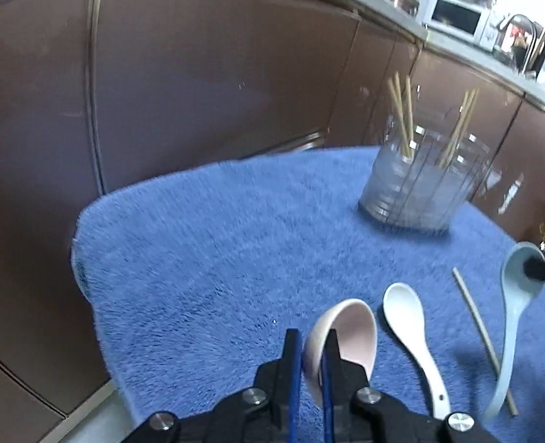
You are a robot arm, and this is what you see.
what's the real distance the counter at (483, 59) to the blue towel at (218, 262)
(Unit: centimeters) around 118.9cm
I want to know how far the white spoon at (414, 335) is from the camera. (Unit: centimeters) around 22.5cm
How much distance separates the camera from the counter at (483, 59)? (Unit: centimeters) around 80.3cm
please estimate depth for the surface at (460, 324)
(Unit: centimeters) around 24.9cm
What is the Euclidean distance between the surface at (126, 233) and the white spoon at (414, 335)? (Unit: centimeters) around 29.6cm
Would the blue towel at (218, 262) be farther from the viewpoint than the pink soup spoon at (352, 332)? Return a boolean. true
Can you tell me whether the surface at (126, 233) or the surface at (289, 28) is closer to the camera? the surface at (126, 233)
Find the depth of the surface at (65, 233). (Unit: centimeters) around 30.8cm
